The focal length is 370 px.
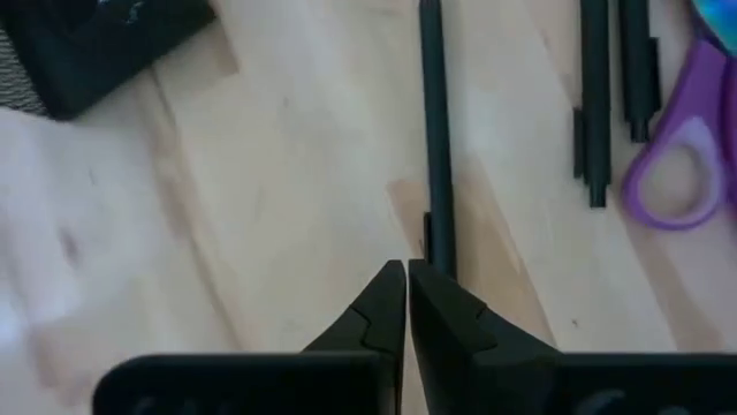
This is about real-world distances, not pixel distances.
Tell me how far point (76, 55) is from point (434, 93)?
0.584 ft

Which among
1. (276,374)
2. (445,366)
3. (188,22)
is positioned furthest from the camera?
(188,22)

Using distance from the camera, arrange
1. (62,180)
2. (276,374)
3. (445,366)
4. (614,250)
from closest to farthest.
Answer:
1. (276,374)
2. (445,366)
3. (614,250)
4. (62,180)

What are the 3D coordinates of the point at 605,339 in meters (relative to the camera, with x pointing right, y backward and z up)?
(0.099, -0.157, -0.054)

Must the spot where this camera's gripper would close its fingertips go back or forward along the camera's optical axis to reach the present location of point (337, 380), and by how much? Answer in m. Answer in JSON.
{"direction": "back", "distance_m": 0.074}

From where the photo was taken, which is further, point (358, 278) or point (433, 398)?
point (358, 278)

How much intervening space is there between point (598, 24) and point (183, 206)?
205 mm

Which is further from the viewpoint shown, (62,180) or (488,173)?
(62,180)

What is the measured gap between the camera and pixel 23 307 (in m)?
0.207

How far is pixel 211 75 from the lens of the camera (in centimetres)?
18.6

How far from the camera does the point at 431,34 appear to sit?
16.4 cm

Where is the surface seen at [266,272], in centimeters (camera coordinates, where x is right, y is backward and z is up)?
(-5.1, -18.2, -3.0)

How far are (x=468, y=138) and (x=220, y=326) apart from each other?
151 millimetres

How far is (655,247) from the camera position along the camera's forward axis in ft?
0.502

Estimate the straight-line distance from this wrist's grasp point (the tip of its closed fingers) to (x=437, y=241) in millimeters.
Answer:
58

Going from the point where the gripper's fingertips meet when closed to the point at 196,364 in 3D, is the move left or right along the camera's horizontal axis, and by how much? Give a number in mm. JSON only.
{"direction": "left", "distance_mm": 27}

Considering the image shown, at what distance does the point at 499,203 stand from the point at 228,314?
14.1 cm

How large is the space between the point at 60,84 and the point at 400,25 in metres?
0.173

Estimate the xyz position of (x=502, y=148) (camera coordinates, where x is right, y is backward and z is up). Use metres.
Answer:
(0.057, -0.163, 0.028)

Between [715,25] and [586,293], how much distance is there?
0.374 feet

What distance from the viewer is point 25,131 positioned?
205 millimetres

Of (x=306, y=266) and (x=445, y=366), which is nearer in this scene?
(x=445, y=366)

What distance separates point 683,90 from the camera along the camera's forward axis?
0.144 metres

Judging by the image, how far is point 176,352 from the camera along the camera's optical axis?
19.1 cm

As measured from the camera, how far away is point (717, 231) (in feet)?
0.489

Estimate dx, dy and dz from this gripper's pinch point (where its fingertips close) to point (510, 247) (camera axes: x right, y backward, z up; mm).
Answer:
(51, -53, 3)

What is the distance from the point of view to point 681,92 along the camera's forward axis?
0.144 metres
